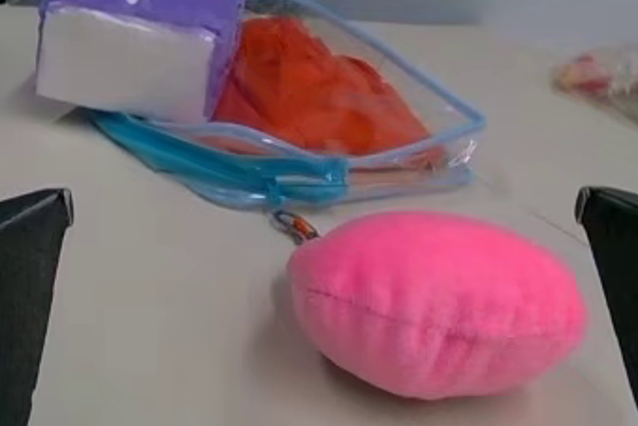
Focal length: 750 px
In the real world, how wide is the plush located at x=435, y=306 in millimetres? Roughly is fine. 57 mm
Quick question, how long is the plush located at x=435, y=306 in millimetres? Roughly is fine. 92 mm
